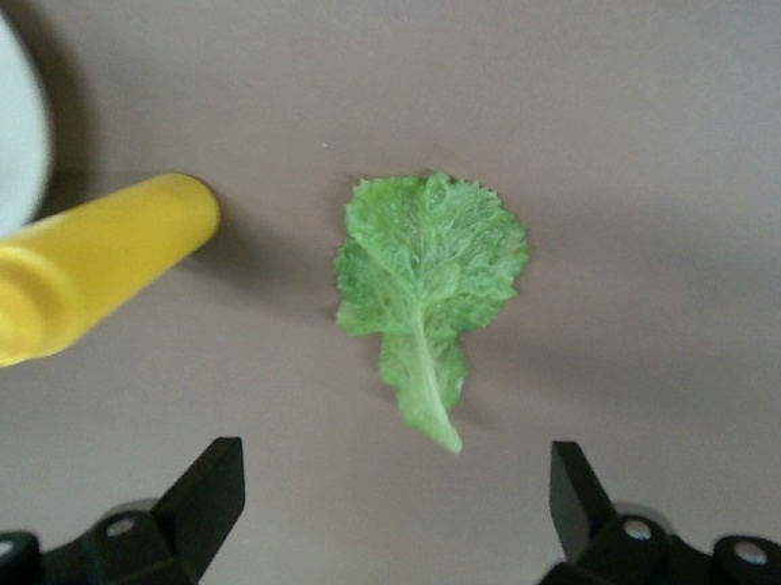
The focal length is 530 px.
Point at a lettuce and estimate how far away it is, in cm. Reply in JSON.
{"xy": [431, 259], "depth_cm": 31.1}
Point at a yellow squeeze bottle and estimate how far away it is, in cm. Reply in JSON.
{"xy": [73, 266], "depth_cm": 20.1}
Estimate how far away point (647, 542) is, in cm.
10.0
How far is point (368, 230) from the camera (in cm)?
30.1
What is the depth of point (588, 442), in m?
0.38
